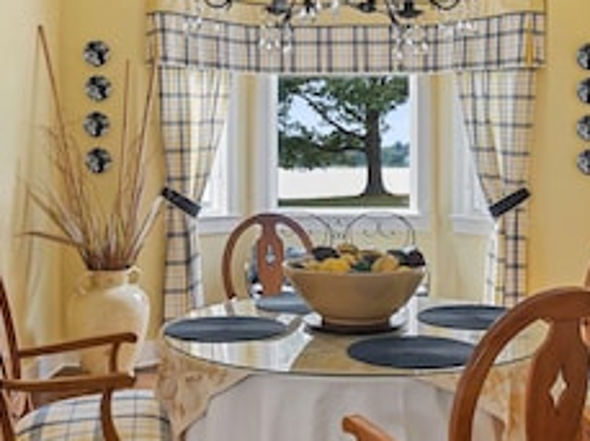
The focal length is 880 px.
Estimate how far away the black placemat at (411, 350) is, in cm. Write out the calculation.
Edges: (346, 352), (473, 352)
Physical span ≈ 33.7 cm
Span in the image = 473 - 346 = 127 px
Distance = focal length * physical span / span in the image = 880 * 33.7 / 127 = 233.5 cm
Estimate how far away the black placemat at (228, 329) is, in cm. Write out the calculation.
Edges: (163, 329), (292, 329)
Physical span ≈ 38.7 cm
Span in the image = 292 - 163 = 129 px
Distance = focal length * physical span / span in the image = 880 * 38.7 / 129 = 264.0 cm
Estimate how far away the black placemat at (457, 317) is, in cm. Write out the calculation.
Edges: (418, 314), (501, 317)
Physical span ≈ 27.2 cm
Span in the image = sqrt((501 - 418)^2 + (317 - 314)^2) = 83 px
Distance = focal length * physical span / span in the image = 880 * 27.2 / 83 = 288.4 cm
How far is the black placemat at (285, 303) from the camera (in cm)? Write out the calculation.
Edges: (254, 304), (310, 308)
Physical span ≈ 19.8 cm
Span in the image = sqrt((310 - 254)^2 + (308 - 304)^2) = 56 px
Distance = focal length * physical span / span in the image = 880 * 19.8 / 56 = 311.1 cm
